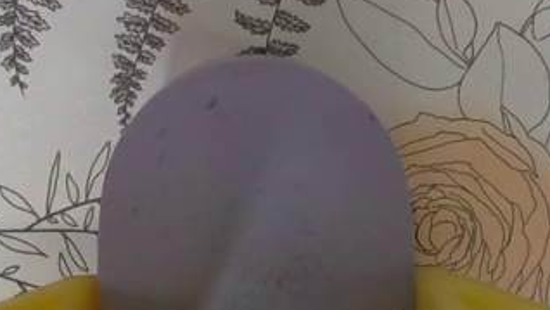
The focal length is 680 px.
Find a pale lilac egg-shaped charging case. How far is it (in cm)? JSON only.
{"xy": [256, 274], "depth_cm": 8.2}
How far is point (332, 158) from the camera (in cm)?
8.4
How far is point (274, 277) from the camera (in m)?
0.082
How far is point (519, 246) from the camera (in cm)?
11.0
